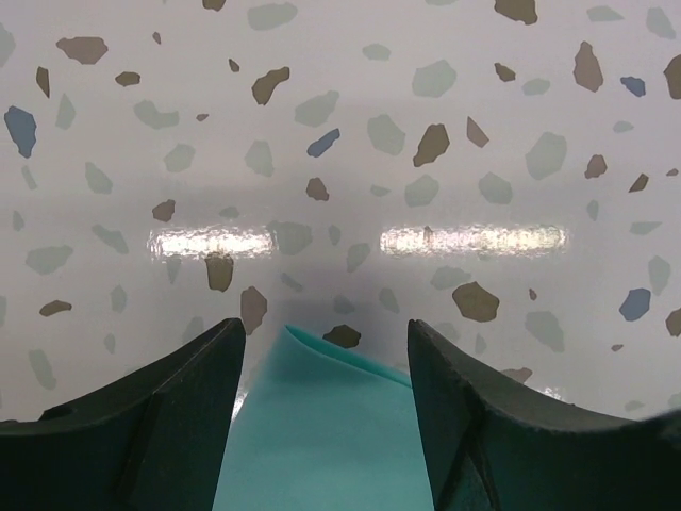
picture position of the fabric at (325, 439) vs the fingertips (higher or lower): lower
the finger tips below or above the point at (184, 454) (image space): above
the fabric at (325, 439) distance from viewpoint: 0.184 m
